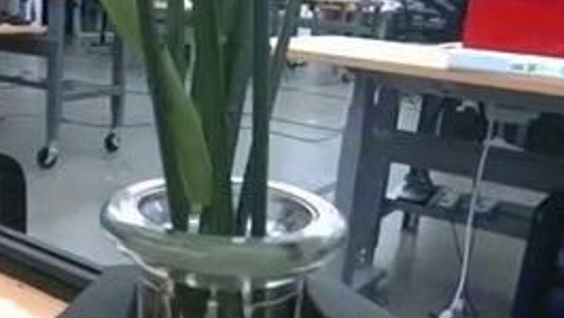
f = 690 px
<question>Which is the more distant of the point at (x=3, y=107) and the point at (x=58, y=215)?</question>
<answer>My answer is the point at (x=3, y=107).</answer>
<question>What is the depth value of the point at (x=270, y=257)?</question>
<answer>Depth: 0.08 m.</answer>
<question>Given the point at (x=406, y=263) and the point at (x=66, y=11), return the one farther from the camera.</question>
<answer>That would be the point at (x=66, y=11).</answer>
